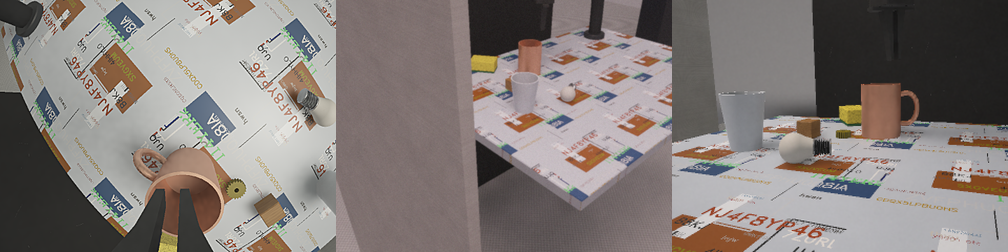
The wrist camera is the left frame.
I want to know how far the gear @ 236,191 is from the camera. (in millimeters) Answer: The depth is 250 mm.
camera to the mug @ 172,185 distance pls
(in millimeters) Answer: The mug @ 172,185 sits about 269 mm away.
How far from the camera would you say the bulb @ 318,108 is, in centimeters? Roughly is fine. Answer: Around 19 cm.
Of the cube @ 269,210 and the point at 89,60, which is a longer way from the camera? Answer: The point at 89,60 sits farther back.
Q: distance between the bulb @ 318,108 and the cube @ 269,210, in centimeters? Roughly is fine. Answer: Around 17 cm, point to point.
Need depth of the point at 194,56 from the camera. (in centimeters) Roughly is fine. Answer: Estimated at 25 cm.
